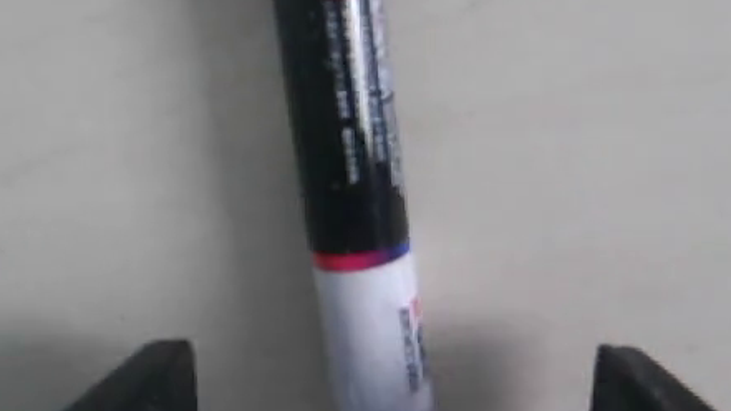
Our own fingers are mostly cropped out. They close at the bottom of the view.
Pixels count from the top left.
Gripper-view vertical move to the marker @ (363, 241): up
side offset from the fingertips to the marker @ (363, 241) (millimetres): left: 6
the marker @ (363, 241) camera distance (millimetres): 111
